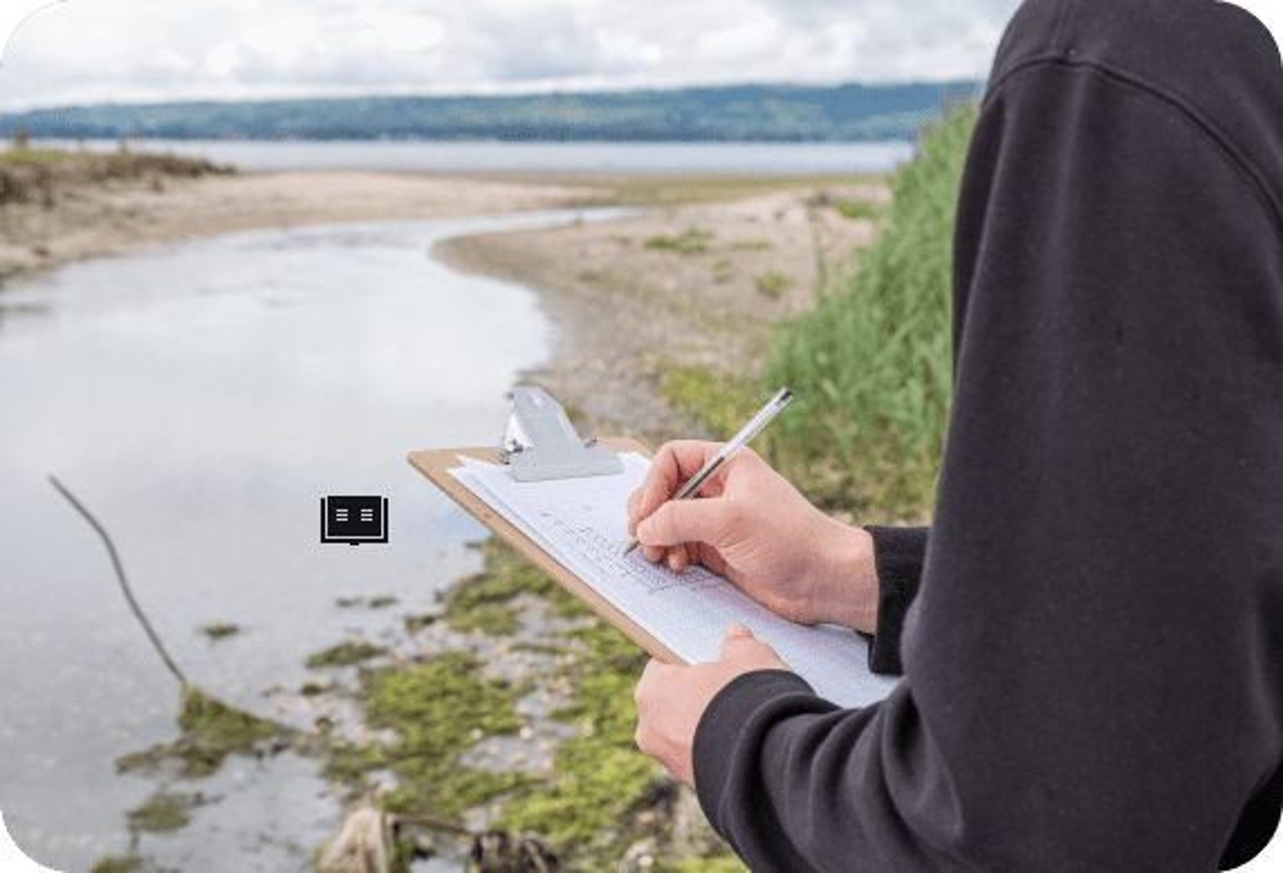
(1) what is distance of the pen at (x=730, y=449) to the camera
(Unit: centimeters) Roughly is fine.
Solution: 75 cm
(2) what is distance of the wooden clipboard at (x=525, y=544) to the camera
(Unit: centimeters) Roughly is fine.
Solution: 77 cm
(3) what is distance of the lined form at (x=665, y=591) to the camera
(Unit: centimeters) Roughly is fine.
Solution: 75 cm
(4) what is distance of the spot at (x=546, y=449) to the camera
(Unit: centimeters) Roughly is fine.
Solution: 90 cm
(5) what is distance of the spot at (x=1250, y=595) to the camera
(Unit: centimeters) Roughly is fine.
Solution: 48 cm
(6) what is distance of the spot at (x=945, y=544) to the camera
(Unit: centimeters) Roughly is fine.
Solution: 50 cm
